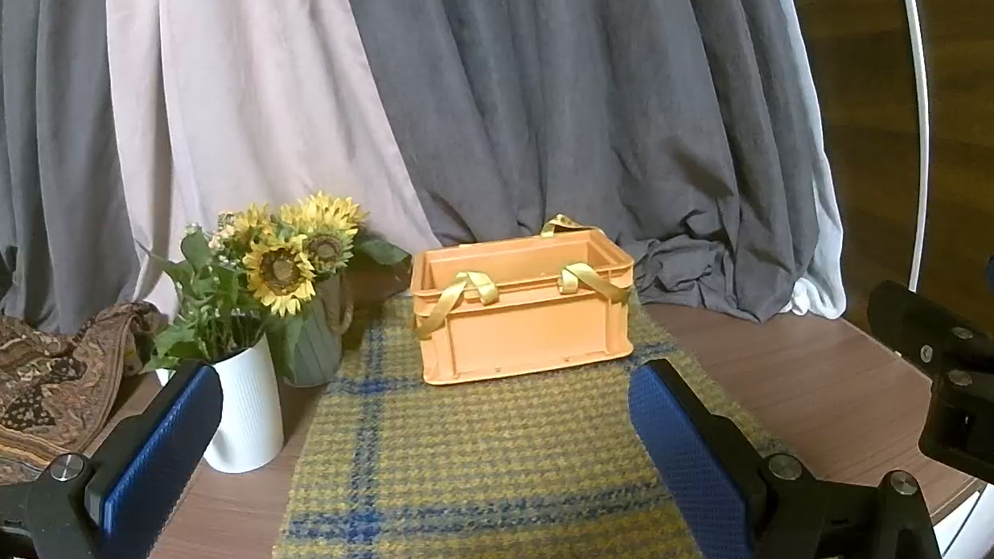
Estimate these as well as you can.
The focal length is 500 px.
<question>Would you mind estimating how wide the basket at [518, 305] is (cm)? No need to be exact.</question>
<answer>roughly 28 cm</answer>
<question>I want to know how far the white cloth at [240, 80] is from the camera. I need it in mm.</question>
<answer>roughly 722 mm</answer>
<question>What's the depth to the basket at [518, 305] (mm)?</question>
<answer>roughly 608 mm</answer>
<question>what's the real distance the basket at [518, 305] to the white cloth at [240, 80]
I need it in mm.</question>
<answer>roughly 536 mm</answer>
